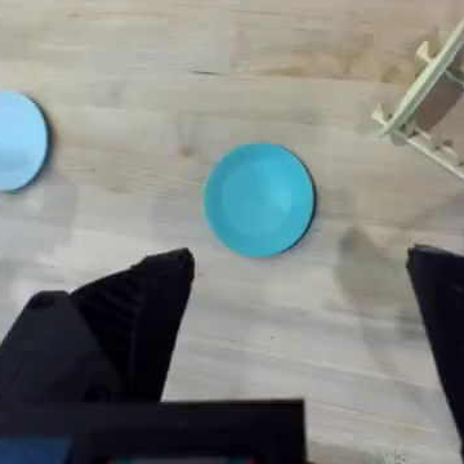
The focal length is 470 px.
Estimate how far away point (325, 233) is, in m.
0.47
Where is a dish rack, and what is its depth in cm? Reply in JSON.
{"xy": [456, 110], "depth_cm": 43.5}
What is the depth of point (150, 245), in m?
0.51
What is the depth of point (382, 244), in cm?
45.3
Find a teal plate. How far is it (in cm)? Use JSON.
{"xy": [259, 200], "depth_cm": 47.6}
